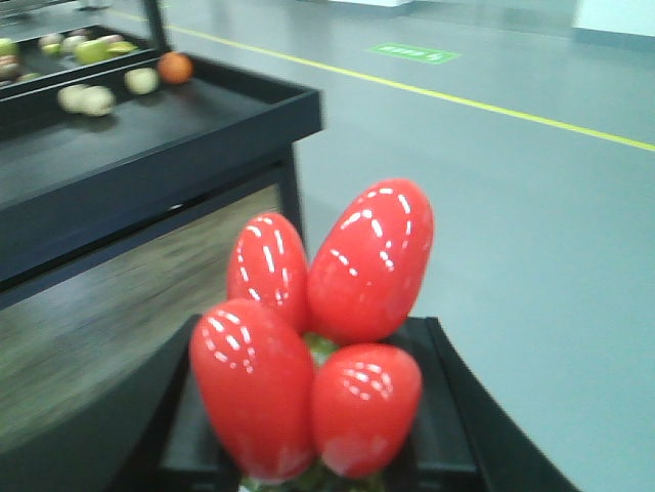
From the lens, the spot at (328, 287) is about ten centimetres away.
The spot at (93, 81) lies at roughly one hundred fifty centimetres from the camera.
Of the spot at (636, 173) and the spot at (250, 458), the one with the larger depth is the spot at (636, 173).
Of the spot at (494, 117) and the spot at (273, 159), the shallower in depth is the spot at (273, 159).
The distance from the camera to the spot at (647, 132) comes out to two hundred forty-four centimetres.
